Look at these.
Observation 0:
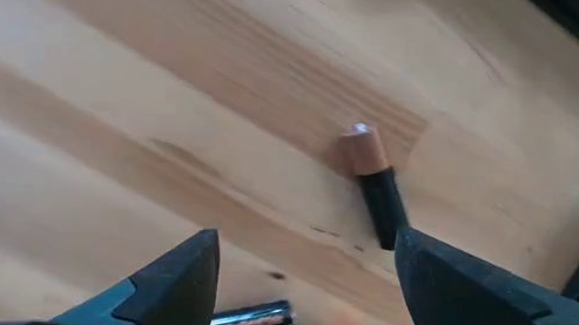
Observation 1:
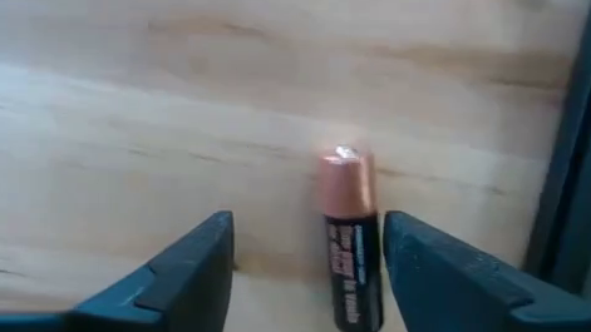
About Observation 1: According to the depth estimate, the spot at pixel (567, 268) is 123 millimeters from the camera.
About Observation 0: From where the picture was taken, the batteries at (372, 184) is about 150 millimeters away.
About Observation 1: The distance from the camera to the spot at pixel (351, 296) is 114 millimeters.
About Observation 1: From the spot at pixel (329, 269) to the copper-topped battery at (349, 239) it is 16 millimeters.
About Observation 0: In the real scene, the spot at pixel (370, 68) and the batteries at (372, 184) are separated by 46 millimeters, point to point.
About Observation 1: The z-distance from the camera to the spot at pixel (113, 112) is 106 millimeters.
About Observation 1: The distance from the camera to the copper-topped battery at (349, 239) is 112 millimeters.
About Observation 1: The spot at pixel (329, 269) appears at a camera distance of 122 millimeters.
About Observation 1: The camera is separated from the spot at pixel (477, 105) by 122 millimeters.
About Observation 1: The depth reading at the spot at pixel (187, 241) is 83 millimeters.
